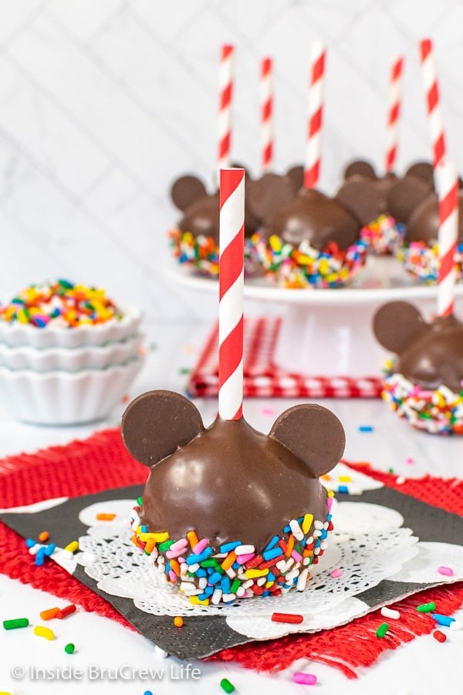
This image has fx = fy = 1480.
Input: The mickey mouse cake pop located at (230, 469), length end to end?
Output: about 4.5 inches
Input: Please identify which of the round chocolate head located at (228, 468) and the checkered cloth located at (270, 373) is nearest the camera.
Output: the round chocolate head
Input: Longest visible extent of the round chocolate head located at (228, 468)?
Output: about 2.1 inches
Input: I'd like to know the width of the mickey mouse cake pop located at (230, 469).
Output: about 2.1 inches
